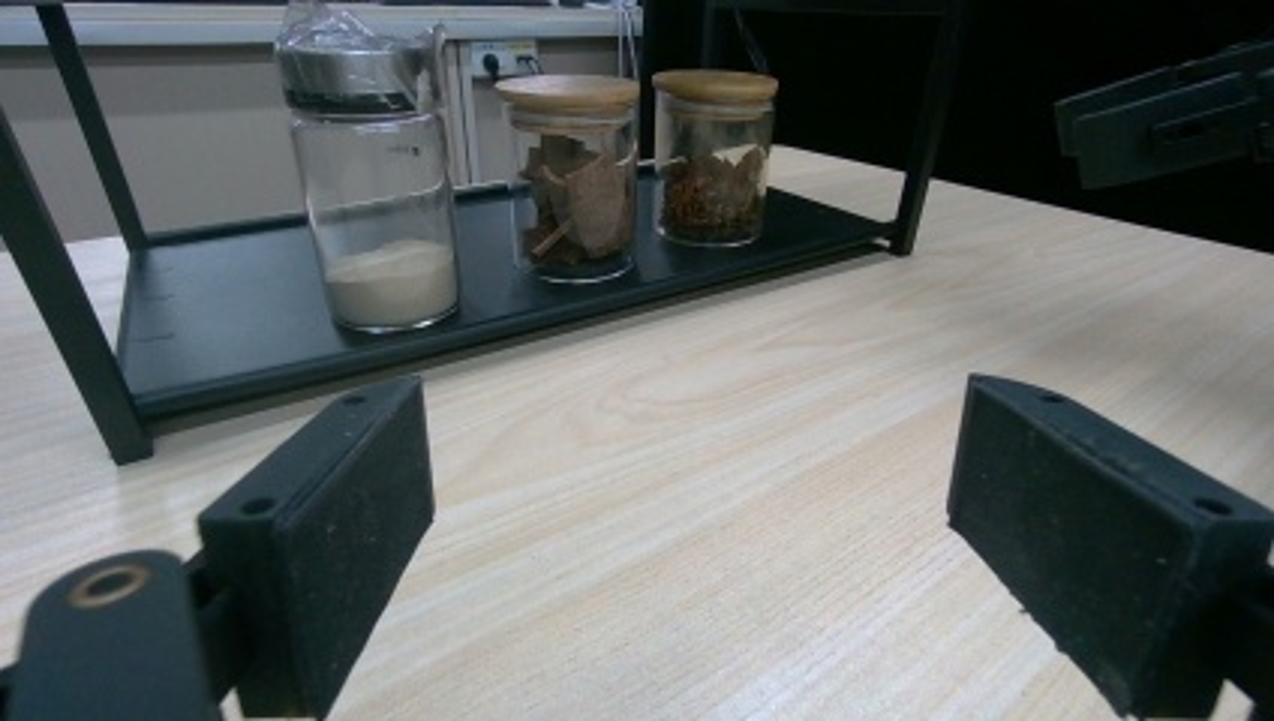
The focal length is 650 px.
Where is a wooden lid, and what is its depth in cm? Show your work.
Position in the image: (542, 94)
Endpoints: (500, 94), (638, 94)
Apparent size = 638 - 500 = 138 px
Physical size ~ 6.1 cm
Distance = focal length * physical size / apparent size = 650 * 6.1 / 138 = 28.7 cm
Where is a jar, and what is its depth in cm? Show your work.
Position in the image: (713, 103)
Endpoints: (656, 157), (767, 157)
Apparent size = 767 - 656 = 111 px
Physical size ~ 6.1 cm
Distance = focal length * physical size / apparent size = 650 * 6.1 / 111 = 35.7 cm
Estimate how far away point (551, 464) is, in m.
0.212
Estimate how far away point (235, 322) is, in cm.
27.6
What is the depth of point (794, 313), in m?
0.318
